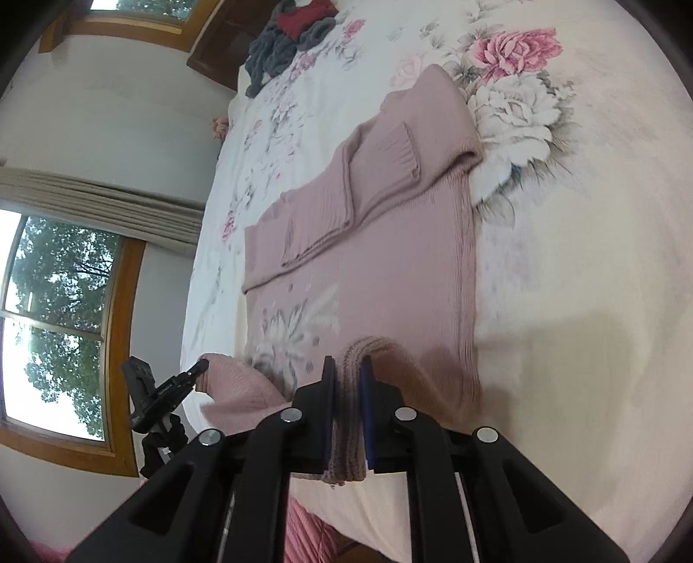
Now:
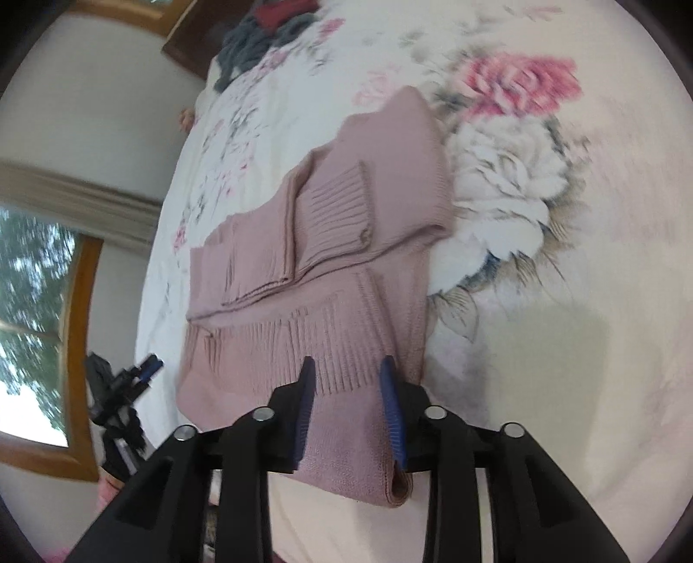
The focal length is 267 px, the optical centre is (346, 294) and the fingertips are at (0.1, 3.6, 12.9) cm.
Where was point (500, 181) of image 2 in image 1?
[512, 119]
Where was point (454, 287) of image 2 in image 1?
[491, 194]
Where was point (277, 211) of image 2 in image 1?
[334, 175]
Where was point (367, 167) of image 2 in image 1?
[410, 127]
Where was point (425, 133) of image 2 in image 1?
[452, 94]
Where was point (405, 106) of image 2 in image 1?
[433, 78]
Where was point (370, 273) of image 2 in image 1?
[423, 201]
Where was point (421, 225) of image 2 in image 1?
[459, 153]
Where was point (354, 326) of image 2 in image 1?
[413, 245]
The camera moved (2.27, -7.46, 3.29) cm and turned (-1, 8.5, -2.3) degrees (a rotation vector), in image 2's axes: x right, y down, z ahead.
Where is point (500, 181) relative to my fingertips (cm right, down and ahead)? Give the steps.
In image 1: (512, 119)
Lens distortion: too large to triangulate
Depth by eye ≈ 14.3 cm
Right of the camera ≈ 10.2 cm
Down from the camera ≈ -7.5 cm
Offset = (right, down, depth) − fingertips = (10.2, -7.5, 14.3) − (0.1, 3.6, 12.9) = (10.1, -11.1, 1.4) cm
Would closing now pinch that exact spot? no
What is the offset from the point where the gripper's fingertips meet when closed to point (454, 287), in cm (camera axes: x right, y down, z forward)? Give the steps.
In image 1: (491, 194)
Lens distortion: too large to triangulate
Depth by eye ≈ 15.7 cm
Right of the camera ≈ 6.7 cm
Down from the camera ≈ -0.5 cm
Offset = (right, down, depth) − fingertips = (6.7, -0.5, 15.7) − (0.1, 3.6, 12.9) = (6.6, -4.1, 2.8) cm
Would closing now pinch that exact spot? no
